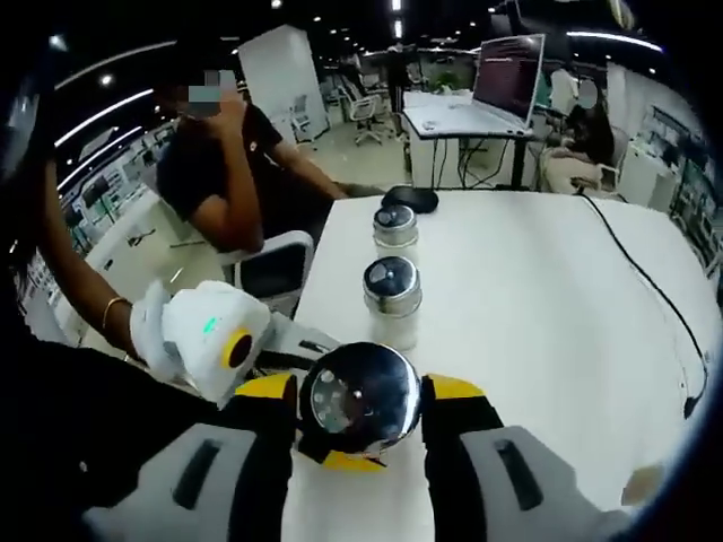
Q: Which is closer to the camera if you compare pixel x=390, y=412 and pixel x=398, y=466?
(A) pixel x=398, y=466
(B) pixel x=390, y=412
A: B
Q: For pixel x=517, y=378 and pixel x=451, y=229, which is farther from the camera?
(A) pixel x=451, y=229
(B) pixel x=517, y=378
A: A
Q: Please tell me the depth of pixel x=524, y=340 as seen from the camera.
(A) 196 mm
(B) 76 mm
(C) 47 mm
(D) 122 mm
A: A
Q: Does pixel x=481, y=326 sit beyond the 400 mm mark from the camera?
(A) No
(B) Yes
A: A
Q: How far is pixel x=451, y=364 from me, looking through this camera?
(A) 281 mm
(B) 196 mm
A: B
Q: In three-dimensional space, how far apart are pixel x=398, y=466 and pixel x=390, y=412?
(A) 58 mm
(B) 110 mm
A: B
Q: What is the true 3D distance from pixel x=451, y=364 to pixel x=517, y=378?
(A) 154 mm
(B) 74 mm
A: B
